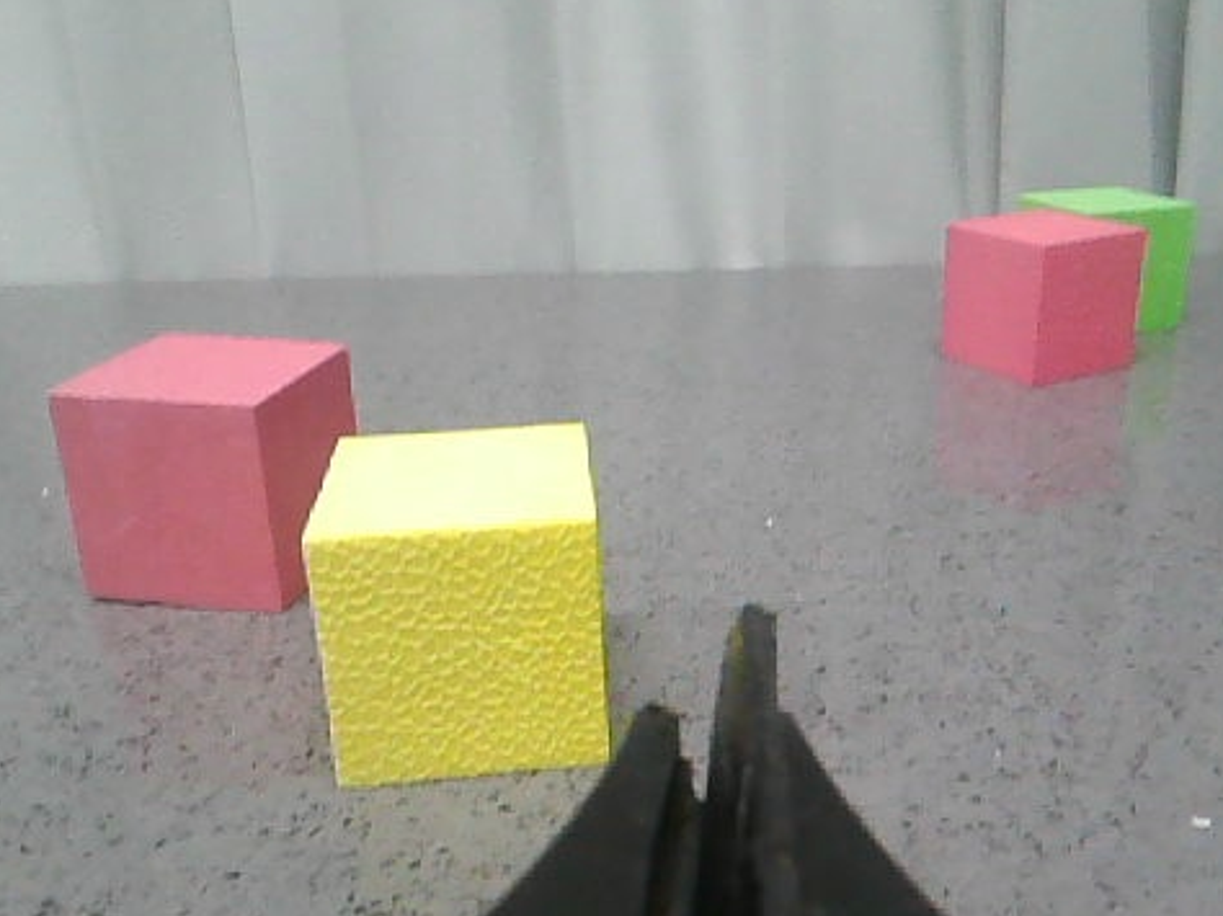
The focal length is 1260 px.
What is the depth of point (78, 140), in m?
0.724
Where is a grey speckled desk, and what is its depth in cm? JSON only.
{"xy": [1139, 697], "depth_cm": 31.0}
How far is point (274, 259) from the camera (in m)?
0.757
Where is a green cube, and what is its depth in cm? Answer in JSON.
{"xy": [1164, 267], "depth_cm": 61.2}
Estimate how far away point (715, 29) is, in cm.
72.6
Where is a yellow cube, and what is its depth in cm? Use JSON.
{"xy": [457, 599], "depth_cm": 26.4}
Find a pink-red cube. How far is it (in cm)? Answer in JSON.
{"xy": [192, 470], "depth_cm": 34.5}
